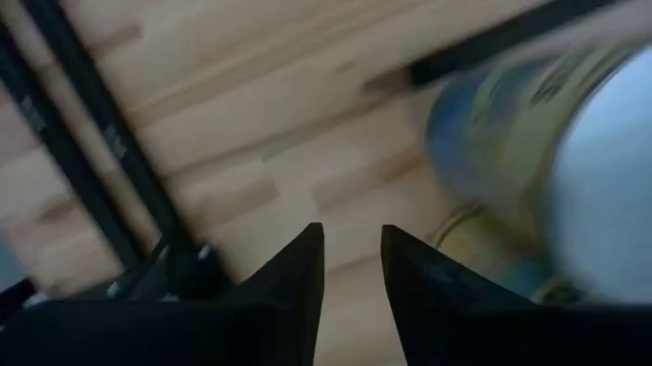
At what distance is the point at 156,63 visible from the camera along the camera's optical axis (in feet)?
0.977

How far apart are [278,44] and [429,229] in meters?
0.229

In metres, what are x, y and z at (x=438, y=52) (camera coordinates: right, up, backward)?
(0.097, 0.118, -0.289)

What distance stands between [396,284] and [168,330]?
0.067 metres

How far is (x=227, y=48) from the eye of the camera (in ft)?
0.962

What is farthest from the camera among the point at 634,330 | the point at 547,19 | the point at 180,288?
the point at 180,288

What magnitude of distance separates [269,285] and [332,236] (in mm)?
276

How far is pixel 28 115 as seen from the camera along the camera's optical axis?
0.294m

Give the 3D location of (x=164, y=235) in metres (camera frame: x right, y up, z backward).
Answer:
(-0.163, -0.049, -0.327)

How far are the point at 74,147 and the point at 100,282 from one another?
15.0cm

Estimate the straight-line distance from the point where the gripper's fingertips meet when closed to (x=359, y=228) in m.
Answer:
0.229

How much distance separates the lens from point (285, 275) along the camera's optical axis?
0.070 metres

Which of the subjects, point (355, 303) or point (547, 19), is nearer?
point (547, 19)

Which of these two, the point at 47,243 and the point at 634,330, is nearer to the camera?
the point at 634,330

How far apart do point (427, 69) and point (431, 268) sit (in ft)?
0.856

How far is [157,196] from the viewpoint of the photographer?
318 mm

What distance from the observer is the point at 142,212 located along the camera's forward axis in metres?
0.333

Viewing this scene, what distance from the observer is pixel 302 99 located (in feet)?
0.995

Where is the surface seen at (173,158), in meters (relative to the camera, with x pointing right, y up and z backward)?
(-0.151, 0.027, -0.320)

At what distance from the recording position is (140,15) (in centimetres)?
28.8

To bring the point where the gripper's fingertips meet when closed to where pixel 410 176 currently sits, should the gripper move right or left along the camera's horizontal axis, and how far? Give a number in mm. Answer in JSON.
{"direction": "right", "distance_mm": 70}

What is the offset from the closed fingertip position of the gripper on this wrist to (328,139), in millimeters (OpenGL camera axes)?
(-10, 63, -203)

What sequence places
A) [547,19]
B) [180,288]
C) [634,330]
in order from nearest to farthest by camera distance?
[634,330]
[547,19]
[180,288]

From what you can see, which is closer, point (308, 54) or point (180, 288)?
point (308, 54)

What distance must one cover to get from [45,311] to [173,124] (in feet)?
1.014

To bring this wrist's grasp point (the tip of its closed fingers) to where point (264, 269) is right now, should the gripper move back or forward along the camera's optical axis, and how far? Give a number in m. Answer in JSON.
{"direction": "back", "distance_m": 0.037}

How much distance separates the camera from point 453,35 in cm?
28.5
